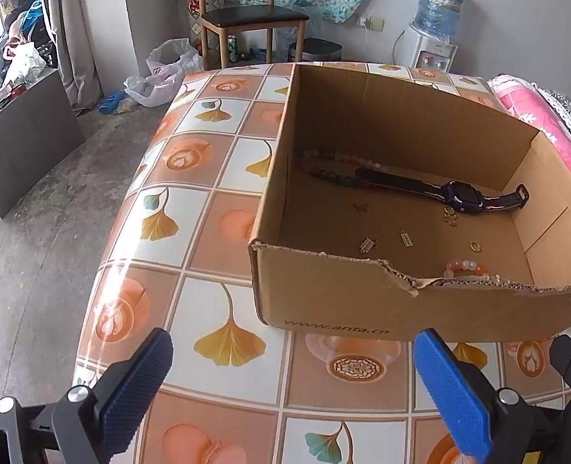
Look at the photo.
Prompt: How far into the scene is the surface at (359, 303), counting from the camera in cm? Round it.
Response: 15 cm

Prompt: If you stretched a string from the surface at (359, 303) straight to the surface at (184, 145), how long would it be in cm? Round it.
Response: 28 cm

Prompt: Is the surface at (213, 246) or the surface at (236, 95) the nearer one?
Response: the surface at (213, 246)

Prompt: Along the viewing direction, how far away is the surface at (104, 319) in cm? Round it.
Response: 20 cm

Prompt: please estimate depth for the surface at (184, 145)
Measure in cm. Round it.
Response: 33 cm

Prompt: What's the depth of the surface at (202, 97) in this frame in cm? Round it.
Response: 41 cm

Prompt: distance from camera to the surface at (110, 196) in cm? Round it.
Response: 88 cm

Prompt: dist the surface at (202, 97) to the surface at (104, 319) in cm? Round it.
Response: 35 cm

